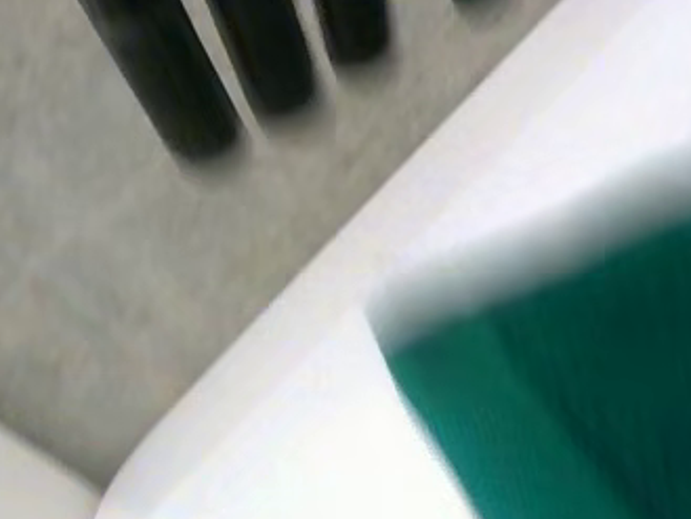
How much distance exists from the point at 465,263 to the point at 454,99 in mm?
250

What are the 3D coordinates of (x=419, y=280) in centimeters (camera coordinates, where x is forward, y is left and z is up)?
(37.7, -3.4, -1.0)

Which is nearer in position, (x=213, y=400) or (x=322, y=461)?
(x=322, y=461)

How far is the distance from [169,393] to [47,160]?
0.584ft

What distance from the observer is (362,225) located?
1.780 ft

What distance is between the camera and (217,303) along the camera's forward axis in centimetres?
59.3

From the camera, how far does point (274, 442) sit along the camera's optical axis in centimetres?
38.4

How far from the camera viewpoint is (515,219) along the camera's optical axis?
0.34 m

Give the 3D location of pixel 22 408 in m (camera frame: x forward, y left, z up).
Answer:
(0.605, 0.219, -0.102)

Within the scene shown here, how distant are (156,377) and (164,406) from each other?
0.02m

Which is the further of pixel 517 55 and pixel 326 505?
pixel 517 55

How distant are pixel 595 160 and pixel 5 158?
399 mm

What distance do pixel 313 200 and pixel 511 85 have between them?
0.536 ft

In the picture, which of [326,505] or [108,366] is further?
[108,366]

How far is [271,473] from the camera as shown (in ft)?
1.18

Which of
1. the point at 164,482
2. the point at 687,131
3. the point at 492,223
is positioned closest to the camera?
the point at 687,131

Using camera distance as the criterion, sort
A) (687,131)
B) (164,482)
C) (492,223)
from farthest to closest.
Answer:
1. (164,482)
2. (492,223)
3. (687,131)

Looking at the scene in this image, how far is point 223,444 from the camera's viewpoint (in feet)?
1.47

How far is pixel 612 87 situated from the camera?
35.0 cm

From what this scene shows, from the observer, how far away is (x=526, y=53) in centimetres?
51.7

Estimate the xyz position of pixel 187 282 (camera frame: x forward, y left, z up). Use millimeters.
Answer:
(588, 106, -16)

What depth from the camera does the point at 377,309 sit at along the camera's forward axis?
0.40 m

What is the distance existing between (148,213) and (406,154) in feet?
0.58
